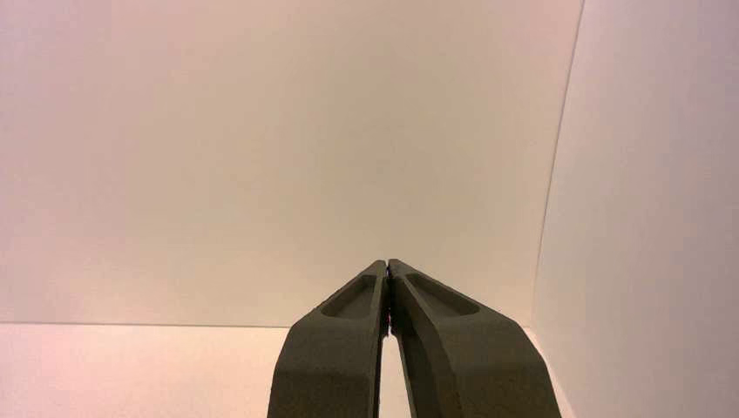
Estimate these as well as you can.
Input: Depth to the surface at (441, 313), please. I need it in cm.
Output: Measured from the camera, the surface at (441, 313) is 9.0cm away.
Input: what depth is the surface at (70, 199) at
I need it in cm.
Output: The distance from the camera to the surface at (70, 199) is 51.6cm.
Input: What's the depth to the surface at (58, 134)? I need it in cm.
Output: In this image, the depth of the surface at (58, 134) is roughly 48.6cm.
